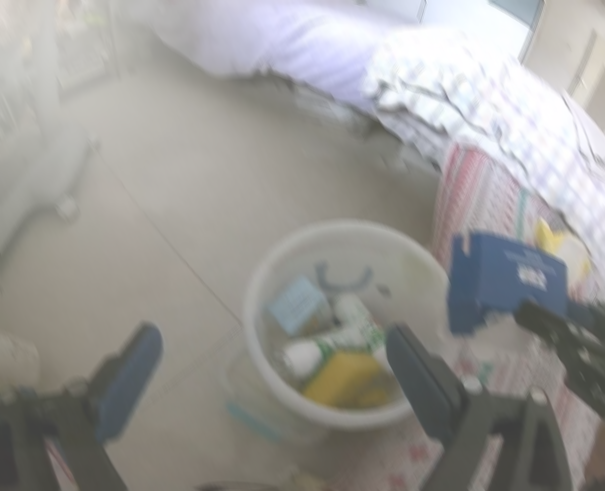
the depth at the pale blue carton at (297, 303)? 25.5 cm
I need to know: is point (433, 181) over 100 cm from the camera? No
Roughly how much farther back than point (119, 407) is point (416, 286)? 20.6 cm
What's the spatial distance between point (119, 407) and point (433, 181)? 97.9 cm
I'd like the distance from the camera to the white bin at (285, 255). 25.5 cm
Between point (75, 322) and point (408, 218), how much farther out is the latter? 32.2 cm
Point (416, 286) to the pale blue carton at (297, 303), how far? 12.1 cm
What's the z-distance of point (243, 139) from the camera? 78.9 cm
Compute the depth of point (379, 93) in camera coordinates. 46.4 cm
